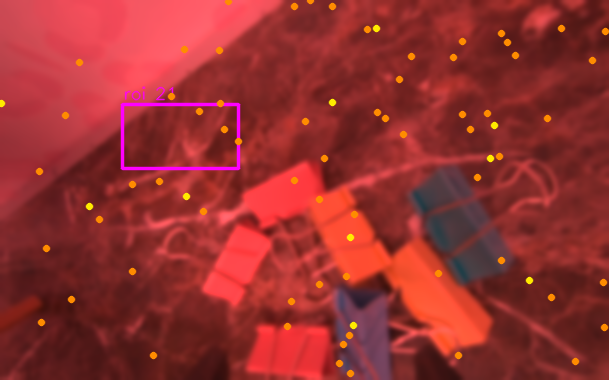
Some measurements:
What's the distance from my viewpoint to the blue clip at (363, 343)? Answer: 5.0 in
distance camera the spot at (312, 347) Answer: 6.1 in
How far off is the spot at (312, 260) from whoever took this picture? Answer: 6.8 in
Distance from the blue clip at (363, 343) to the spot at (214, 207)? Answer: 5.6 in
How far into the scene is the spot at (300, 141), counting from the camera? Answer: 7.3 in
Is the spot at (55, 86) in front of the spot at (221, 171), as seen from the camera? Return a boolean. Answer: False
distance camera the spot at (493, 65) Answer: 5.6 in
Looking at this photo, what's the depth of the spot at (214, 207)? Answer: 8.4 in
